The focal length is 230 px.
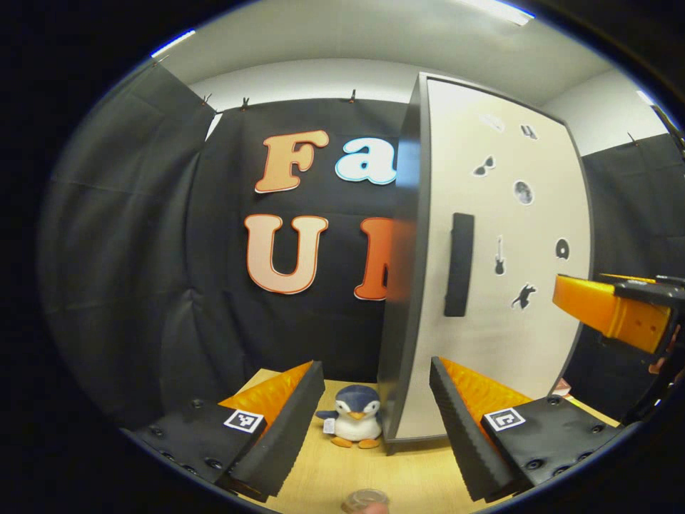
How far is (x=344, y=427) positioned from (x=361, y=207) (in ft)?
2.56

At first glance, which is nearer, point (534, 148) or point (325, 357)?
point (534, 148)

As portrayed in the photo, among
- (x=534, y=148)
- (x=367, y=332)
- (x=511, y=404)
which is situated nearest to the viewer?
(x=511, y=404)

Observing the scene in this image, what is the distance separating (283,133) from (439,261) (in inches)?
37.16

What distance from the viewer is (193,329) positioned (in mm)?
753

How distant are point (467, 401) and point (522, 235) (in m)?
0.33

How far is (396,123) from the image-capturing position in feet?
2.80

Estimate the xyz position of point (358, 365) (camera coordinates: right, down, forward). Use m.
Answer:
(0.047, 0.480, 0.808)

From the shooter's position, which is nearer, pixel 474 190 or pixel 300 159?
pixel 474 190

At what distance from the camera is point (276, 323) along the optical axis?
2.728 feet

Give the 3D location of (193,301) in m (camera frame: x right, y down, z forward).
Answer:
(-0.627, 0.199, 0.786)

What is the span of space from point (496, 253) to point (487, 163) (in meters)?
0.17

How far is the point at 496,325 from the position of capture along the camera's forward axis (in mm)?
286

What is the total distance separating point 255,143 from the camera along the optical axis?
864 mm

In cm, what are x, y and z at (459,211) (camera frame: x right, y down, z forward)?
(16.2, -7.4, 28.9)

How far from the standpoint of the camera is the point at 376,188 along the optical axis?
2.714 feet

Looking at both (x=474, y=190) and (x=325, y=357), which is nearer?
(x=474, y=190)

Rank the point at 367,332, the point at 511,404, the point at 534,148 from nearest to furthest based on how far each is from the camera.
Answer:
the point at 511,404 < the point at 534,148 < the point at 367,332

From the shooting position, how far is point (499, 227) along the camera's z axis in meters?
0.28

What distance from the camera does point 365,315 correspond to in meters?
0.79

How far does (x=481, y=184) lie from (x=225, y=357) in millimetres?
1109

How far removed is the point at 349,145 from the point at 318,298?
2.283ft

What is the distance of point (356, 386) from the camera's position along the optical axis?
17.44 inches
